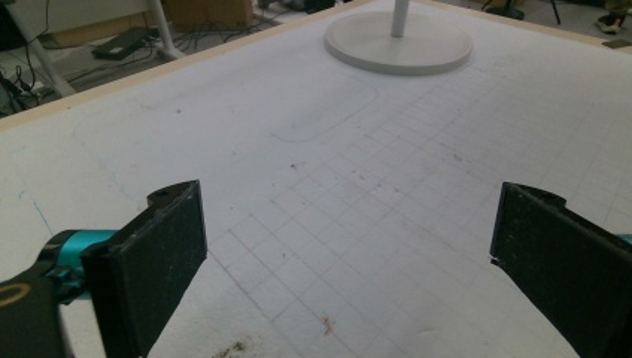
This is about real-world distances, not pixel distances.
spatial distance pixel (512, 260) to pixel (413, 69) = 35.2 cm
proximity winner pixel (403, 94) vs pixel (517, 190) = pixel (517, 190)
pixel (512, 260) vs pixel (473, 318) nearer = pixel (512, 260)
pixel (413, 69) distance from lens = 39.6 cm
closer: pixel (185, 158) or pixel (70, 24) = pixel (185, 158)
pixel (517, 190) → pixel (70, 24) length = 194.2 cm
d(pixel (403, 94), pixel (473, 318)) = 25.2 cm
